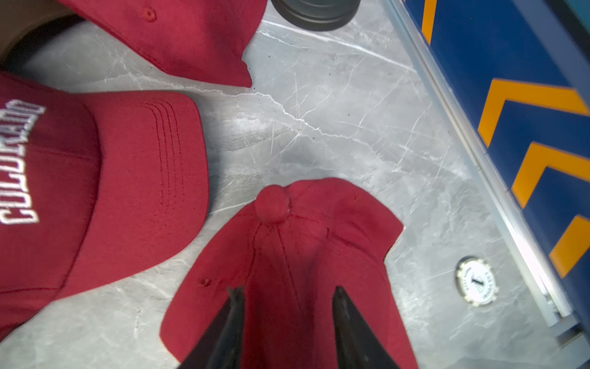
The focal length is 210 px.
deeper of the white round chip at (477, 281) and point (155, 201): The white round chip at (477, 281).
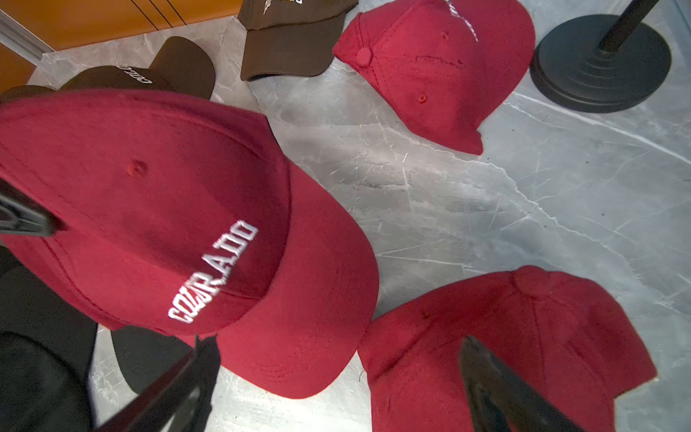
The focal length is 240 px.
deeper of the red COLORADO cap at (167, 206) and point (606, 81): Point (606, 81).
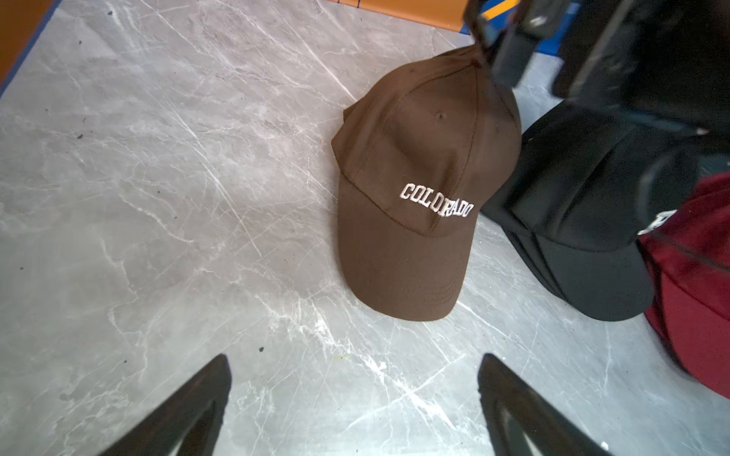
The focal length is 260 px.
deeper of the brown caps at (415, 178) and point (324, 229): Point (324, 229).
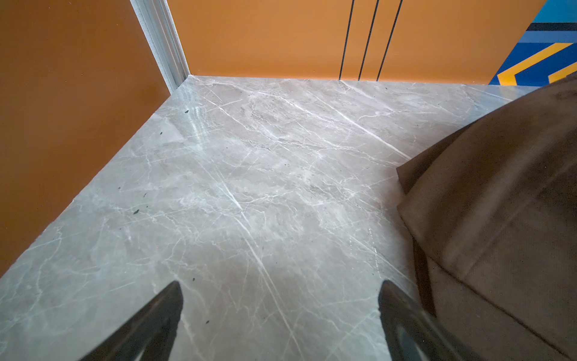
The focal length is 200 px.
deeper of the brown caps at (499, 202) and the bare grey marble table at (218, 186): The bare grey marble table.
